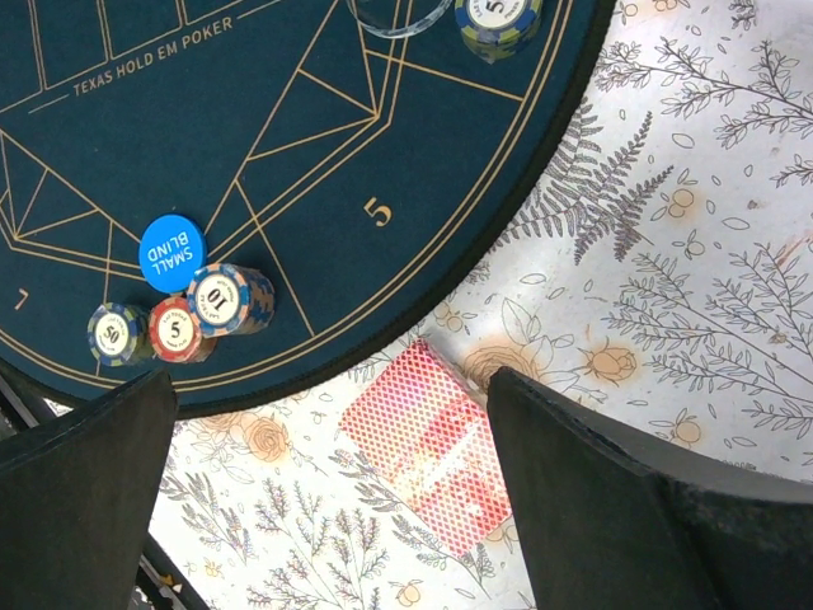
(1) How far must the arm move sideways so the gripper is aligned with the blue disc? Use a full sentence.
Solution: With respect to the gripper tips, the lateral displacement of the blue disc is 0.102 m to the left.
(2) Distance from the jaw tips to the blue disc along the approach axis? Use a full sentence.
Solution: Measured along the approach axis, the fingertips are short of the blue disc by 0.177 m.
